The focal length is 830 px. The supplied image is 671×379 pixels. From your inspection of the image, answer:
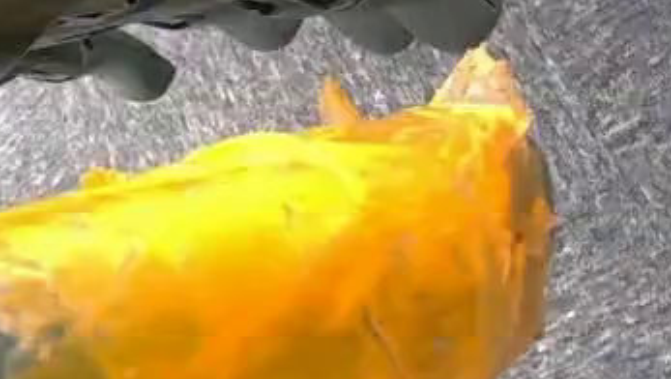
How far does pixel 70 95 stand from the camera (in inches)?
30.60

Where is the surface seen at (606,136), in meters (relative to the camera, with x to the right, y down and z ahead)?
(0.174, -0.033, 0.555)

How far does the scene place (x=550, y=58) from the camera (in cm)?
58.5

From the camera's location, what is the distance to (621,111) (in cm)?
55.4

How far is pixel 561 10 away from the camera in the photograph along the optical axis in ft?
1.929

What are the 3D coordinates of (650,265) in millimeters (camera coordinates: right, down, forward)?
(194, 49, 524)

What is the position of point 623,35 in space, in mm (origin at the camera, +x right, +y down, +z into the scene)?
(186, -98, 564)

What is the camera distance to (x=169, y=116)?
0.707 metres

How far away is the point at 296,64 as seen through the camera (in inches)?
25.74

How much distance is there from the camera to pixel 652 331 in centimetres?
51.4

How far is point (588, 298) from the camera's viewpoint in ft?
1.766

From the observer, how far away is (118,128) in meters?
0.737
